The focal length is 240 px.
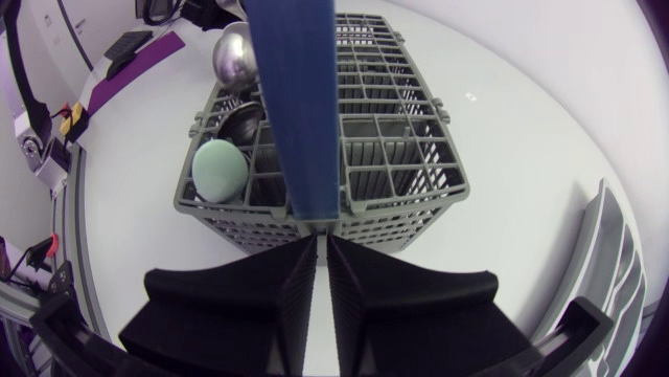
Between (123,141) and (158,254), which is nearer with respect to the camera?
(158,254)

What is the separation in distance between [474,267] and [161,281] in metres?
0.242

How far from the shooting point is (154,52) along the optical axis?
48.9 cm

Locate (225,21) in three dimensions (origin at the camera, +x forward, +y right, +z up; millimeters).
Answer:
(215, -115, 179)

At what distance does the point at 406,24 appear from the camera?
46.1cm

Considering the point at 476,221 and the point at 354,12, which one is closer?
the point at 476,221

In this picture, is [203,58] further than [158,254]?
Yes

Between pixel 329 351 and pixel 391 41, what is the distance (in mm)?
266

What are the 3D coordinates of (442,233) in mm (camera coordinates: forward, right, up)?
(209, 116, -55)

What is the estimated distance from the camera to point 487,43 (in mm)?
426

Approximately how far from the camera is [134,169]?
26.8 cm

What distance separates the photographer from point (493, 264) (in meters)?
0.185

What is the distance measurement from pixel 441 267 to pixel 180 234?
0.267 m

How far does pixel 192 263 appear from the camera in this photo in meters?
0.201

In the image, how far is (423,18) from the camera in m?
0.497

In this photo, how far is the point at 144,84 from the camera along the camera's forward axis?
1.302 feet

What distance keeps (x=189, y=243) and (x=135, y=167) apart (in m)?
0.174
